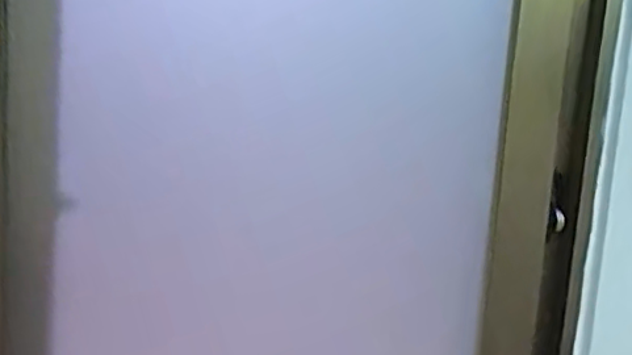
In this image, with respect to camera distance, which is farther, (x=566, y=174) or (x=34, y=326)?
(x=34, y=326)

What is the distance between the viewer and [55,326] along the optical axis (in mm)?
1598

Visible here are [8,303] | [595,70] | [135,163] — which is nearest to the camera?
[135,163]

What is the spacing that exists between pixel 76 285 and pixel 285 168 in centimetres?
65.4

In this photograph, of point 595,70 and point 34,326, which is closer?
point 595,70

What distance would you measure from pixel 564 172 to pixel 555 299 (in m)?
0.249

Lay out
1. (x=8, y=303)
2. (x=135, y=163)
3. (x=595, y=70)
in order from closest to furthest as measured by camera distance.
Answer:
1. (x=135, y=163)
2. (x=595, y=70)
3. (x=8, y=303)

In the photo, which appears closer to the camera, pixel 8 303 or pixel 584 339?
pixel 584 339

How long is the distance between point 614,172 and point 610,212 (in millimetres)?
74

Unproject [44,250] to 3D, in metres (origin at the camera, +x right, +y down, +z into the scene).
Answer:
(-0.480, 0.131, 1.478)

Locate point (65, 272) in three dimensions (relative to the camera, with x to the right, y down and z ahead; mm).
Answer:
(-445, 172, 1479)

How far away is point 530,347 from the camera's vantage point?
4.857 feet

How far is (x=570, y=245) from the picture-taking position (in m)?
1.447

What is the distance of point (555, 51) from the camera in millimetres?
1376

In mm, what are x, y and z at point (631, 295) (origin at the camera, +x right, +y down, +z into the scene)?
(584, 217, 1431)

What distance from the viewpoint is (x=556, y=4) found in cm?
134.0

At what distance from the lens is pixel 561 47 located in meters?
1.374

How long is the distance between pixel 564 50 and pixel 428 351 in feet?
1.957

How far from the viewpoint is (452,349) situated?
58.79 inches

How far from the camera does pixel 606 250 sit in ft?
4.667

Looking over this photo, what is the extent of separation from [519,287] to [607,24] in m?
0.511

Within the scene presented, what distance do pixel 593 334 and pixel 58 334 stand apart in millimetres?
1022

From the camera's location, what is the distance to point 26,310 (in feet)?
5.293
